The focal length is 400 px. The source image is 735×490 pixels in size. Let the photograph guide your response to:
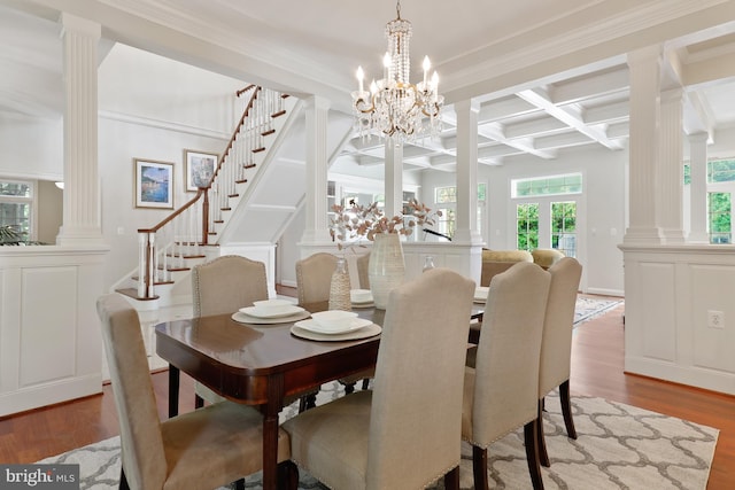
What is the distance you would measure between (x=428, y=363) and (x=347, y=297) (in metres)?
0.82

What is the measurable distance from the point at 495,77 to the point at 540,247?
5.32m

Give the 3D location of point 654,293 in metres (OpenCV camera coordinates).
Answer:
(2.19, 0.37, 3.06)

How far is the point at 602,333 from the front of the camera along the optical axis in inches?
175

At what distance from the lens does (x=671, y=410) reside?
2.53 m

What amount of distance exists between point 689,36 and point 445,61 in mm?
1938

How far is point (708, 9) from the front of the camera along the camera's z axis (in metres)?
2.78

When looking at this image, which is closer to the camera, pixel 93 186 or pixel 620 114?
pixel 93 186

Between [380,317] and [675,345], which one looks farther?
[675,345]

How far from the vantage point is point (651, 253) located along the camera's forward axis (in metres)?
3.04

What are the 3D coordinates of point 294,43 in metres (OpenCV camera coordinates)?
(-0.66, -1.83, 3.62)

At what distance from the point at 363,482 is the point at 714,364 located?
9.79 feet

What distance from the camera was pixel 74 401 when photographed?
8.43 feet

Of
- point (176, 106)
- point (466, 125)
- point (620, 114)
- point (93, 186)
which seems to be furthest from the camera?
point (176, 106)

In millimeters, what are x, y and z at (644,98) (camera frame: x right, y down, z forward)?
(2127, -1128, 3064)

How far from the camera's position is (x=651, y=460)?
1.93 metres

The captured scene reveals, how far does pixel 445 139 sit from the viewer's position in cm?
734

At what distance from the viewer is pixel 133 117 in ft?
21.0

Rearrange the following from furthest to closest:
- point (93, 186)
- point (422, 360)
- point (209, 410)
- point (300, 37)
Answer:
point (300, 37) → point (93, 186) → point (209, 410) → point (422, 360)

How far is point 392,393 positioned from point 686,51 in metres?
4.36

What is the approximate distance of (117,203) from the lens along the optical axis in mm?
6301

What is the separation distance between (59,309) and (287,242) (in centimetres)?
601

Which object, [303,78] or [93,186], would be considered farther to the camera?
[303,78]
